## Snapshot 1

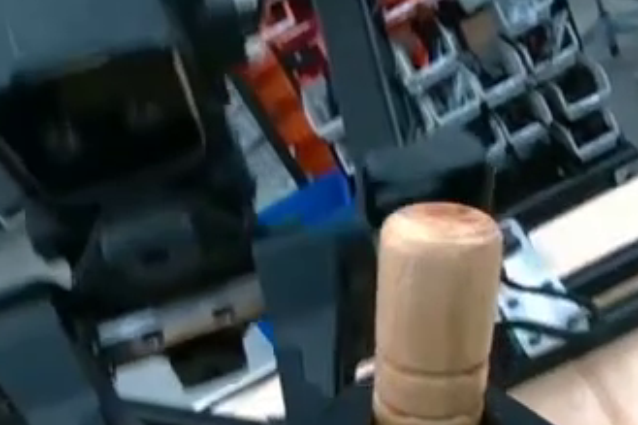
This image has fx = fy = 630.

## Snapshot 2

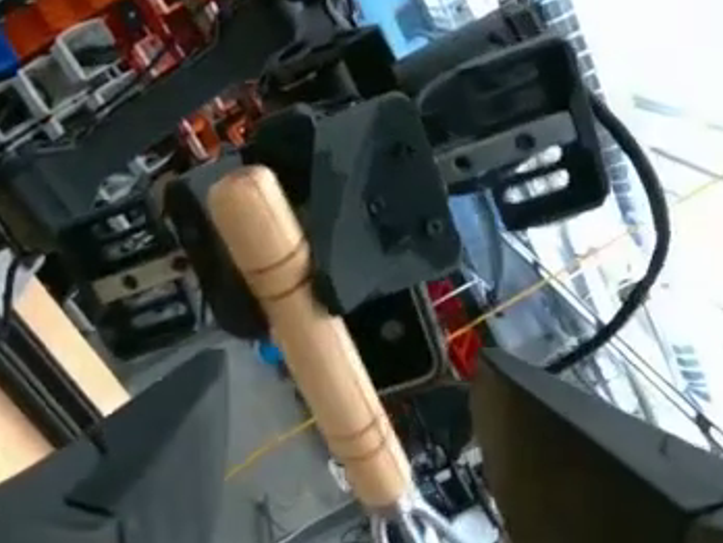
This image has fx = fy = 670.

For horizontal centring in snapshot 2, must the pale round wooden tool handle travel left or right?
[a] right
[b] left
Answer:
a
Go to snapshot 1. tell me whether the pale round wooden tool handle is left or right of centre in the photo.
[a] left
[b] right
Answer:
b
